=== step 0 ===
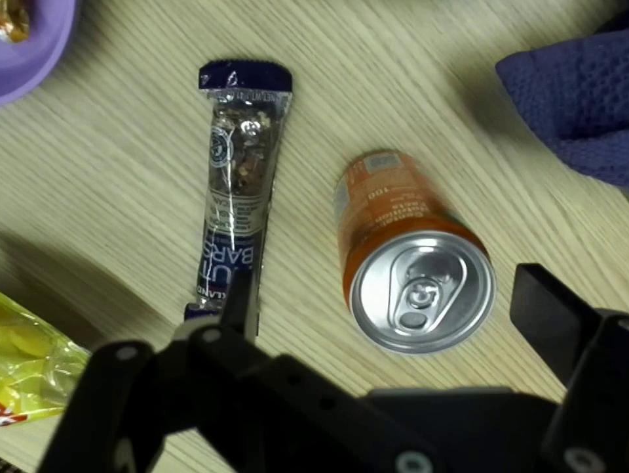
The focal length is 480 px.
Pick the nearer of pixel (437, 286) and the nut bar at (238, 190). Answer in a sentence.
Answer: Of pixel (437, 286) and the nut bar at (238, 190), the one in front from the camera's view is pixel (437, 286).
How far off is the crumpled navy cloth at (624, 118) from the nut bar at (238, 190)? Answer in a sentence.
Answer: A string stretched from the nut bar at (238, 190) to the crumpled navy cloth at (624, 118) would measure 176 millimetres.
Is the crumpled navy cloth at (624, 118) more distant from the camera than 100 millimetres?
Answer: yes
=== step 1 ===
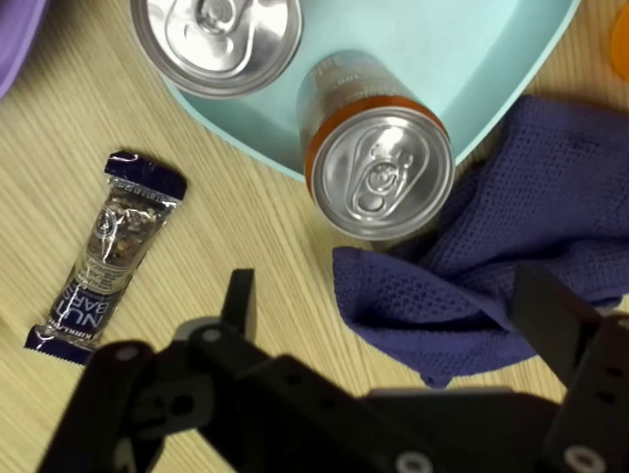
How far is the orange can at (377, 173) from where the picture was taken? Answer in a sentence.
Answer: From the lens, the orange can at (377, 173) is about 180 millimetres away.
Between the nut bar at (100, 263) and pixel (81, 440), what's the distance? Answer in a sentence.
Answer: A straight line from the nut bar at (100, 263) to pixel (81, 440) would be 224 millimetres long.
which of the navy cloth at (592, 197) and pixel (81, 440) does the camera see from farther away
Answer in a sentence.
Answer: In terms of distance to the camera, between the navy cloth at (592, 197) and pixel (81, 440) the larger belongs to the navy cloth at (592, 197).
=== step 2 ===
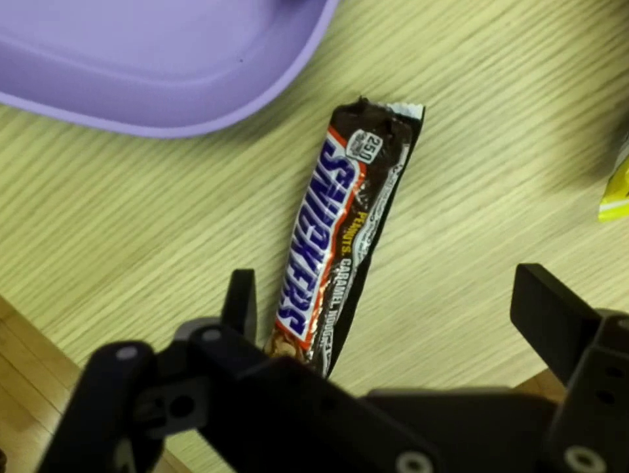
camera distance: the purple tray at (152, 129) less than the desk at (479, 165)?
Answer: yes
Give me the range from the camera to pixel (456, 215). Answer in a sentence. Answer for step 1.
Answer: The picture puts pixel (456, 215) at a depth of 293 millimetres.
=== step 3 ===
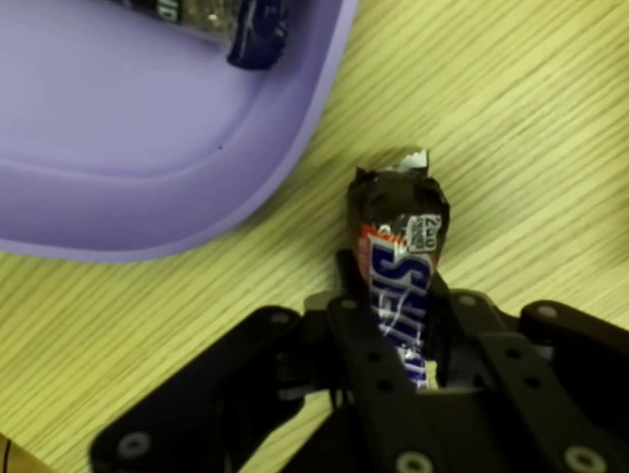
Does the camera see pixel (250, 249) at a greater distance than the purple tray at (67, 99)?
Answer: yes
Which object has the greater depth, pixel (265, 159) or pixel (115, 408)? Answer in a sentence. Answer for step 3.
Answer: Between pixel (265, 159) and pixel (115, 408), the greater distance from the camera belongs to pixel (115, 408).
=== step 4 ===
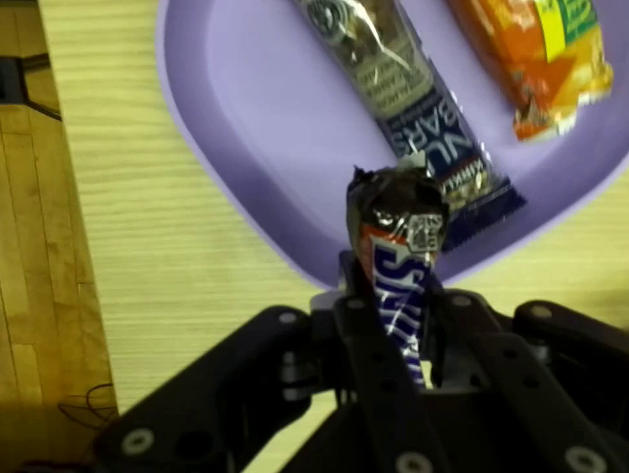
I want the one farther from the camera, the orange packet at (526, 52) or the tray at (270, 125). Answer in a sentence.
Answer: Seen from the camera, of the orange packet at (526, 52) and the tray at (270, 125) the further one is the tray.
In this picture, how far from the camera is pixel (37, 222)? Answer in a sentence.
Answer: The distance between the camera and pixel (37, 222) comes out to 1019 millimetres.
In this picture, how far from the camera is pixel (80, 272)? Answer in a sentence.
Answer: Relative to the camera, pixel (80, 272) sits at a depth of 1076 millimetres.
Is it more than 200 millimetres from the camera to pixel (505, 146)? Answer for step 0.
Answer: yes
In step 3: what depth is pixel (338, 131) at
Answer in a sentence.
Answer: The depth of pixel (338, 131) is 153 millimetres.
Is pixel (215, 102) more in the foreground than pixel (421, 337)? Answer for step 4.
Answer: no
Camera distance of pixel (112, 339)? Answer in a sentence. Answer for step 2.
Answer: The picture puts pixel (112, 339) at a depth of 223 millimetres.
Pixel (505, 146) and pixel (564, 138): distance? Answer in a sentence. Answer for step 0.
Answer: The distance separating pixel (505, 146) and pixel (564, 138) is roughly 49 millimetres.
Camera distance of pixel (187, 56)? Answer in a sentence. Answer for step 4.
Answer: The depth of pixel (187, 56) is 197 millimetres.
